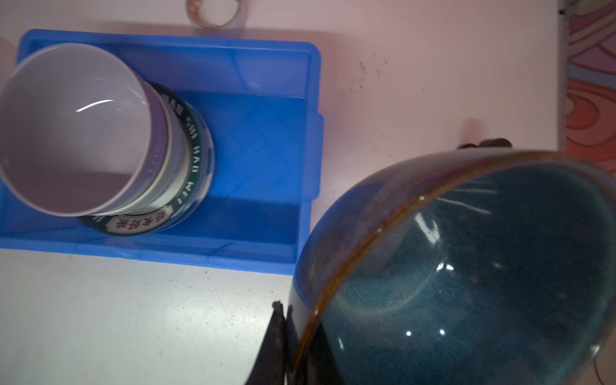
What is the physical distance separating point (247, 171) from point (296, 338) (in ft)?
0.92

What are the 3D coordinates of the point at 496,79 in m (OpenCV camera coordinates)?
(0.312, -0.163, 0.334)

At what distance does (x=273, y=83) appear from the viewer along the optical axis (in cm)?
30.6

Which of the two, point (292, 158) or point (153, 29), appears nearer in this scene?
point (292, 158)

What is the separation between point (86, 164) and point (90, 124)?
44 mm

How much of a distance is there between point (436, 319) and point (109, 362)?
441 millimetres

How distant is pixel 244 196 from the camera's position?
328 millimetres

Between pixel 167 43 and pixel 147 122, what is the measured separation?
0.364ft

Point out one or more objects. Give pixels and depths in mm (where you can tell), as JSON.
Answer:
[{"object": "plastic bin", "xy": [260, 150], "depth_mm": 333}, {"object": "dark blue bowl", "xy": [482, 267]}]

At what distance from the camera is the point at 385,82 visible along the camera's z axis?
1.115 feet

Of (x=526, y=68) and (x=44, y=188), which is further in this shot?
(x=526, y=68)

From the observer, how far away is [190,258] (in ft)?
0.76

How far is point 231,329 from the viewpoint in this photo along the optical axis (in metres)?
0.32

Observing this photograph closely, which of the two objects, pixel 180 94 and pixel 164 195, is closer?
pixel 164 195

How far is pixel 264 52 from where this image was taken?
9.82 inches

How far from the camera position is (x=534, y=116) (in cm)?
32.8

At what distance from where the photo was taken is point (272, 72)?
0.28 m

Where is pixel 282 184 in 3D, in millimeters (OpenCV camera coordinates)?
(-20, -10, 327)
